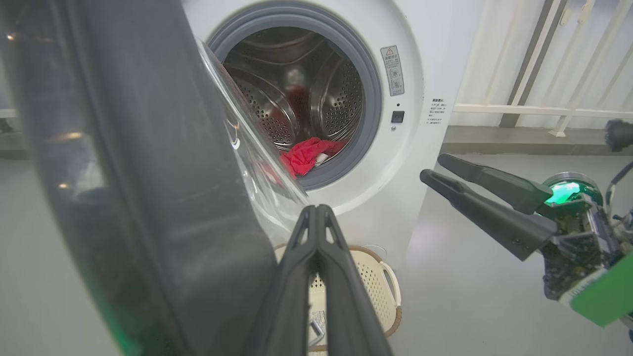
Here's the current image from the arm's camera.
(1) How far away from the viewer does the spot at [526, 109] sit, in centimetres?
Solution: I'd estimate 132.0 centimetres.
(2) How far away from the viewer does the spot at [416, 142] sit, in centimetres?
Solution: I'd estimate 45.7 centimetres.
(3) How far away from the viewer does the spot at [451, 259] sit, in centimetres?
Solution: I'd estimate 71.8 centimetres.
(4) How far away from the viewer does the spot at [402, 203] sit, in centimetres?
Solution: I'd estimate 54.1 centimetres.
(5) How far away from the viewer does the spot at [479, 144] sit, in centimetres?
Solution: I'd estimate 131.4 centimetres.
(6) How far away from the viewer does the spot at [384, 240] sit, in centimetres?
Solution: I'd estimate 60.6 centimetres.
